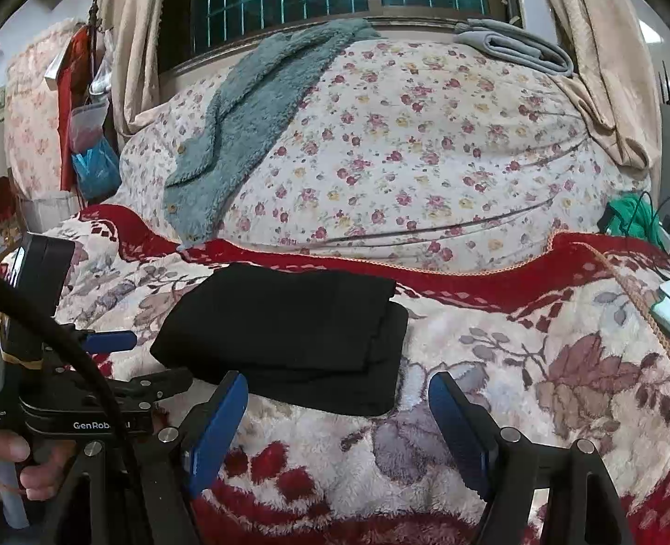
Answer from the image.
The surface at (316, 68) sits 55.5 cm from the camera.
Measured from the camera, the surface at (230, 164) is 63.2 cm away.
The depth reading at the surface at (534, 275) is 40.8 cm.
